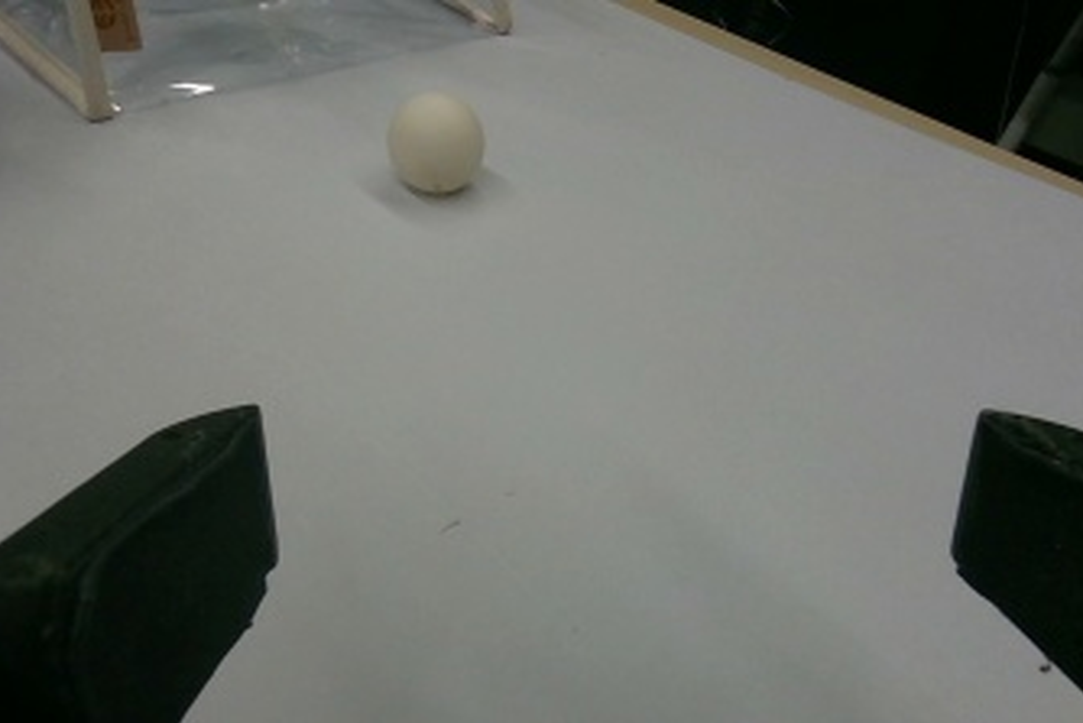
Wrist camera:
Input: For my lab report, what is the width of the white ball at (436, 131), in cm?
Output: Around 3.6 cm, I'd say.
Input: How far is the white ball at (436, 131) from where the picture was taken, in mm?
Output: About 276 mm.
